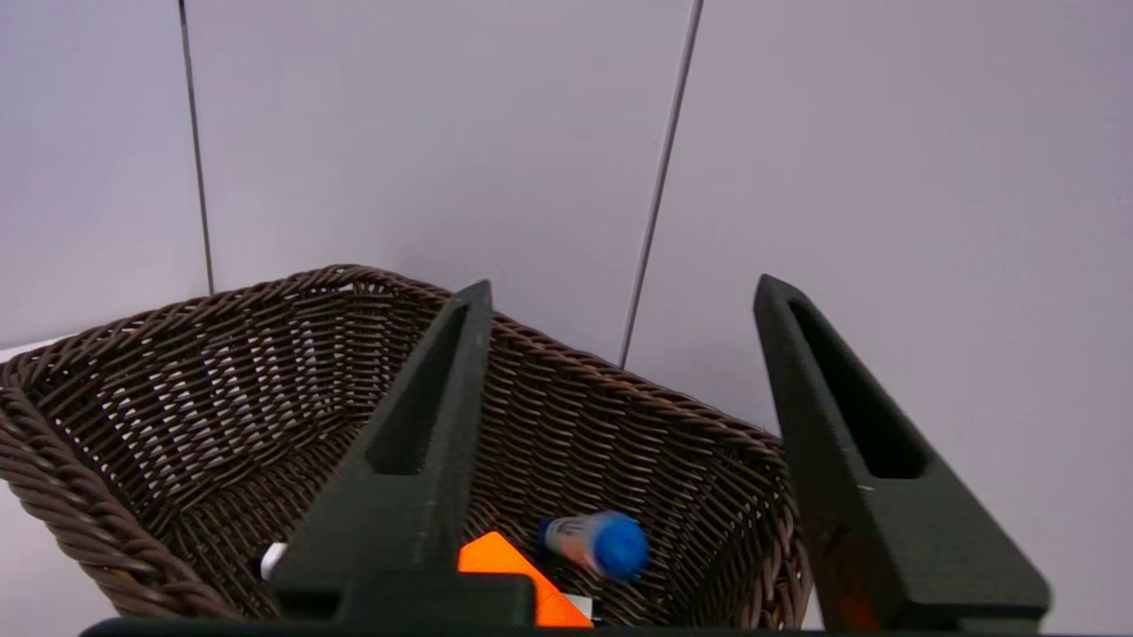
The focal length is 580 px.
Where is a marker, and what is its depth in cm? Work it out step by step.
Location: (597, 541)
Edge pixels: (584, 568), (612, 511)
Apparent size = √((612 − 584)² + (568 − 511)²) = 64 px
Physical size ≈ 2.9 cm
Depth = focal length × physical size ÷ apparent size = 580 × 2.9 ÷ 64 = 26.3 cm
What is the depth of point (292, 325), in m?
0.332
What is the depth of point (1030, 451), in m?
0.204
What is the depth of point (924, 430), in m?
0.222
